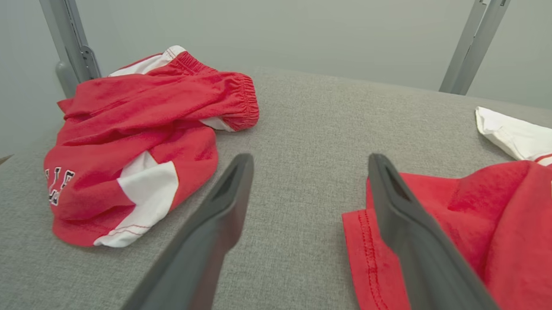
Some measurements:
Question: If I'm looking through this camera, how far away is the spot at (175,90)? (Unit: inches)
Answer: 11.0 inches.

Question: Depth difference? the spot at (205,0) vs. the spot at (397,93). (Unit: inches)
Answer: 10.7 inches.

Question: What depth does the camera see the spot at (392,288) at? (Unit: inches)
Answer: 6.9 inches.

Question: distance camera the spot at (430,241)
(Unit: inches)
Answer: 2.7 inches.

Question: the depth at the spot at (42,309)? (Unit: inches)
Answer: 6.8 inches.

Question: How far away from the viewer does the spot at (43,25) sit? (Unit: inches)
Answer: 24.6 inches.

